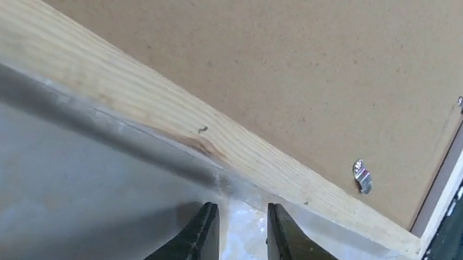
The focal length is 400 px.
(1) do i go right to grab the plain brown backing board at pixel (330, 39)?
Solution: yep
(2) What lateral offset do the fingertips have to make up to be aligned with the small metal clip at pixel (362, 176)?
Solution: 65mm right
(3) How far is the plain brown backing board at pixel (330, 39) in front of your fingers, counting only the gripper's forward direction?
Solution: 61mm
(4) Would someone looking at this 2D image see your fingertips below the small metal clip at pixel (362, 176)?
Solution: yep
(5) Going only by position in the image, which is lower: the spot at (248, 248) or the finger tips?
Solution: the spot at (248, 248)
